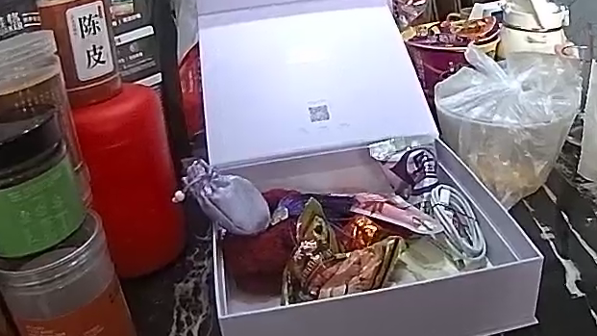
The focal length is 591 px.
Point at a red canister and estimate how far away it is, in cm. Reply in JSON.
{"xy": [130, 180], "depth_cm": 45.2}
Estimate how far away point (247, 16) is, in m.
0.643
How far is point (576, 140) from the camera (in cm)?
68.2
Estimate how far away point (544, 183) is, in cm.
59.9
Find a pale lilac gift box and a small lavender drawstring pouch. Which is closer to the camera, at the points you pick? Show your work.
Pale lilac gift box: pixel (381, 325), depth ≈ 38.1 cm
Small lavender drawstring pouch: pixel (226, 198), depth ≈ 43.6 cm
Depths: 38.1 < 43.6
Closer to the camera: pale lilac gift box
